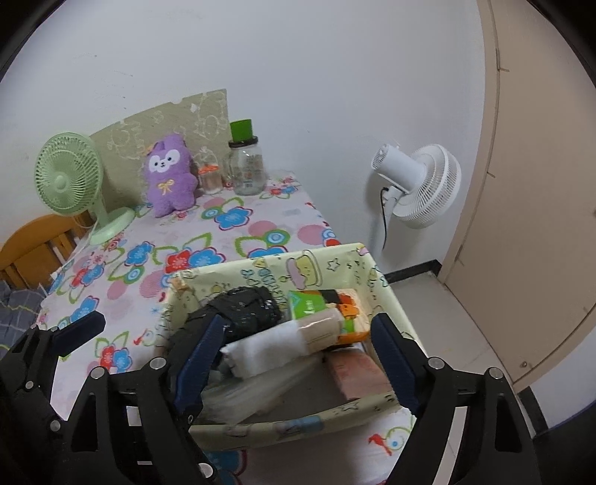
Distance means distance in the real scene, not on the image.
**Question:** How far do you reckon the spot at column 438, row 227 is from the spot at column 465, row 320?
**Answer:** Approx. 21.8 inches.

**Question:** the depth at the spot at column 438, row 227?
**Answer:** Approx. 39.9 inches.

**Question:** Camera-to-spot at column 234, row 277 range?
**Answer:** Approx. 8.5 inches.

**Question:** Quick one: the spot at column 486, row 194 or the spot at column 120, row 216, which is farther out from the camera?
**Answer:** The spot at column 486, row 194.

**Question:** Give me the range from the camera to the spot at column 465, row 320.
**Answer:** Approx. 39.5 inches.

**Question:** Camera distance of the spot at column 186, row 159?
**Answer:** Approx. 20.1 inches.

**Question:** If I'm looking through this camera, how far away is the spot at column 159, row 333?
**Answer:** Approx. 6.0 inches.

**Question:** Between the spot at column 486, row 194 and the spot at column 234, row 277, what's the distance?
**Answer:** Approx. 44.1 inches.

